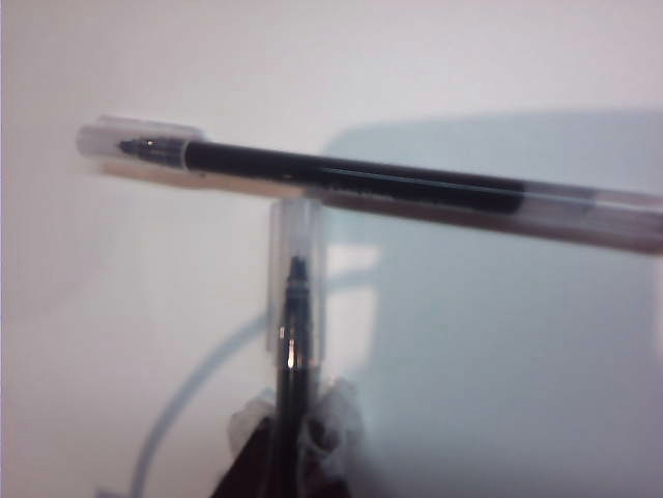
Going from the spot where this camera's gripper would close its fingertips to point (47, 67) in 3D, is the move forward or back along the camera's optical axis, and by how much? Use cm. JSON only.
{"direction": "forward", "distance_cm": 1.9}

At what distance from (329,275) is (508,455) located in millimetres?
43

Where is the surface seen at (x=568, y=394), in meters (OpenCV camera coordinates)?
(0.038, 0.024, 0.078)

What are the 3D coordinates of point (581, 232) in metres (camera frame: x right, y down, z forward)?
(0.040, -0.002, 0.078)

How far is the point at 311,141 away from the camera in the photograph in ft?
0.304

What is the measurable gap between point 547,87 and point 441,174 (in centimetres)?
2.2

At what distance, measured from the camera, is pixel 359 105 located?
0.090 meters

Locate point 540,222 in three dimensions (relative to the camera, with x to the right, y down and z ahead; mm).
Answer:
(34, -4, 79)

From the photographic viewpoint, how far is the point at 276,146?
0.313 feet

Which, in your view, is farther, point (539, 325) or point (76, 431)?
point (76, 431)

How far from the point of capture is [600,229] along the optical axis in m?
0.078

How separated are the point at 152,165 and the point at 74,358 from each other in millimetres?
50

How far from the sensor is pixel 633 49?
75 millimetres

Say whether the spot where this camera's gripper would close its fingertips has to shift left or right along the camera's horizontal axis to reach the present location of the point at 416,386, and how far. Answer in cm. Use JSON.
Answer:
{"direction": "right", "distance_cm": 2.3}

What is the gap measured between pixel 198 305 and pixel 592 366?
2.92 inches

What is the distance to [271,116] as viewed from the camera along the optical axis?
9.5 cm

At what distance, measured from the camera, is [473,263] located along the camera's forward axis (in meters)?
0.081

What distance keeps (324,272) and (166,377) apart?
0.045 meters

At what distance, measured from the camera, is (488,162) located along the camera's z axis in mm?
82

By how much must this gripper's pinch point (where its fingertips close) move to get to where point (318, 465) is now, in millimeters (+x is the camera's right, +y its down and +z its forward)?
(6, 1, -13)

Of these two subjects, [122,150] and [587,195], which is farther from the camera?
[122,150]

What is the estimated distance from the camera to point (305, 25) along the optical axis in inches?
3.69

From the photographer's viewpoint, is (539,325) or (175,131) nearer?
(539,325)

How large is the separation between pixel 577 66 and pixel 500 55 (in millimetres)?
12

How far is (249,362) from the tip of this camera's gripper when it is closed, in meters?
0.017
